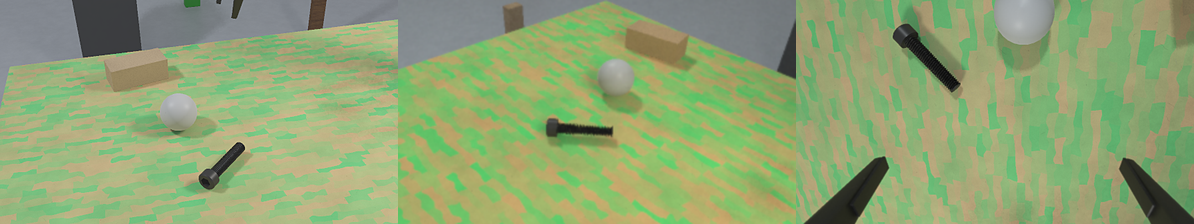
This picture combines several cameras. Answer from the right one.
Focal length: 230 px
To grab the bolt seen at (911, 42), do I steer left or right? left
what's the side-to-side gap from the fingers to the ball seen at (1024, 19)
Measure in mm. 16 millimeters to the right
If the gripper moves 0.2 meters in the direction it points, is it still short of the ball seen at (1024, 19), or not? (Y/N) N
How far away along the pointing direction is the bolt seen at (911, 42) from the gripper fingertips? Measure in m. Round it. approximately 0.19 meters
